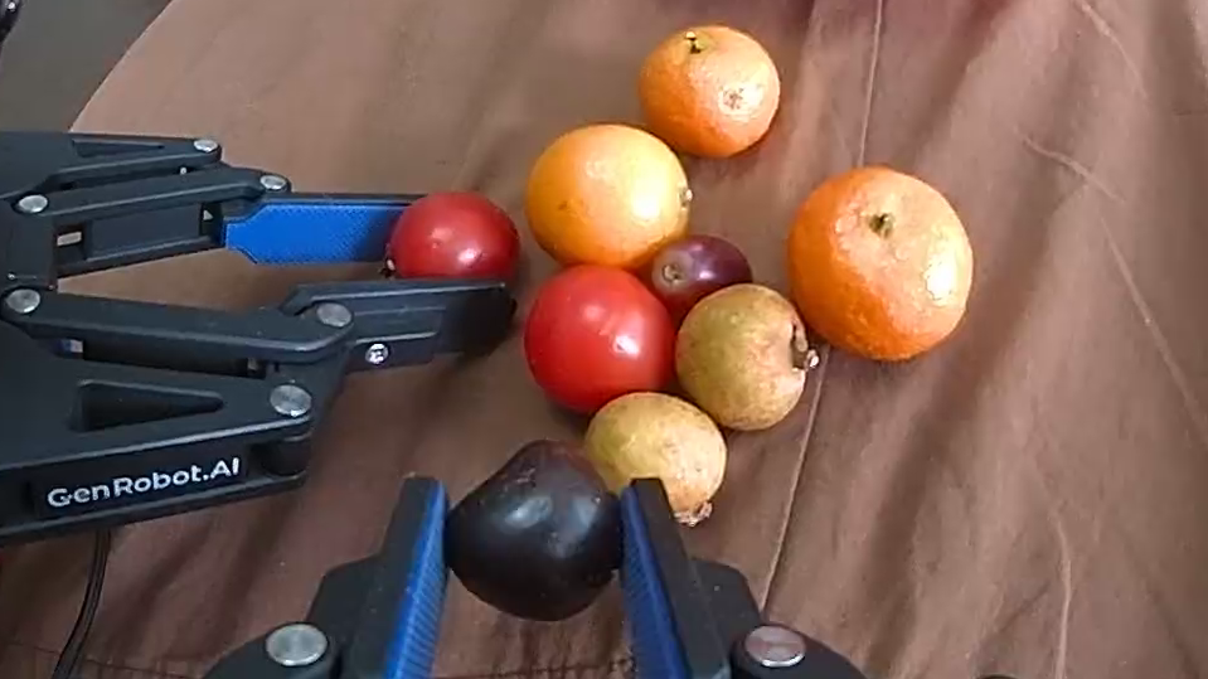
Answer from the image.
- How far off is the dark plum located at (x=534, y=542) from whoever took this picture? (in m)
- Roughly 0.11 m.
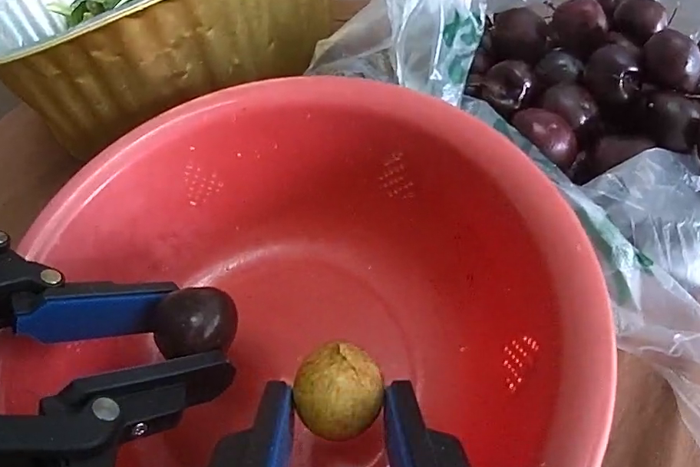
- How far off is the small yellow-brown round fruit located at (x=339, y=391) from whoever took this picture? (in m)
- Roughly 0.11 m.
